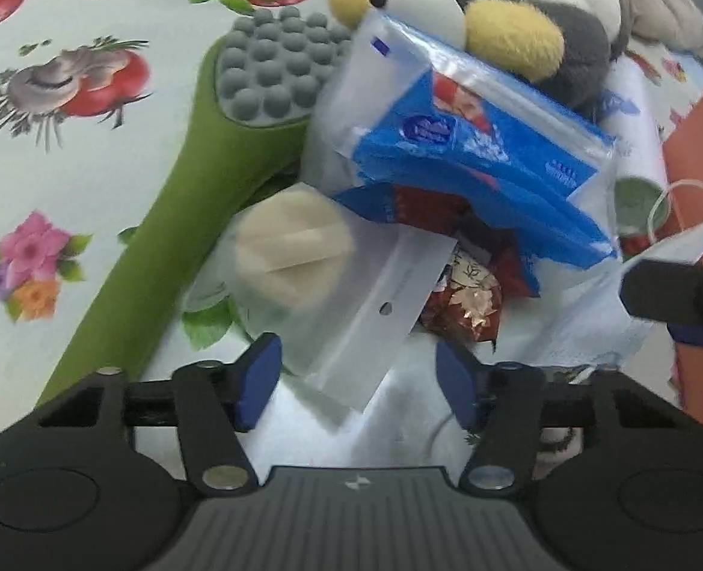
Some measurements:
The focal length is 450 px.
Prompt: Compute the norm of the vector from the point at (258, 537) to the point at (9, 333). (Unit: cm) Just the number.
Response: 17.8

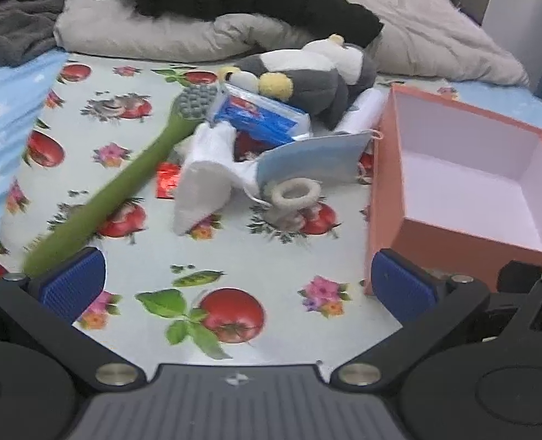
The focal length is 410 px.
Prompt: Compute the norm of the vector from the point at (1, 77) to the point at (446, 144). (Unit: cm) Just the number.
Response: 86.6

